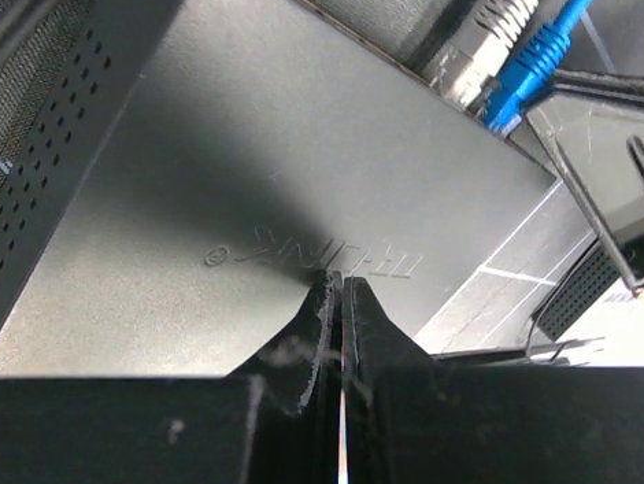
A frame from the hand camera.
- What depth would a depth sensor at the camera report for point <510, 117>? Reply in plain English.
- 15.8 centimetres.
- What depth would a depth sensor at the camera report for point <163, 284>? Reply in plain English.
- 11.2 centimetres.
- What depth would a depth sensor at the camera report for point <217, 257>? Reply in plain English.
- 11.5 centimetres.
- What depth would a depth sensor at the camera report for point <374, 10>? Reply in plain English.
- 12.5 centimetres.
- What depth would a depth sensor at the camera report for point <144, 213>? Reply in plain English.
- 9.5 centimetres.
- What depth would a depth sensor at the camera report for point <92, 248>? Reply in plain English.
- 9.5 centimetres.
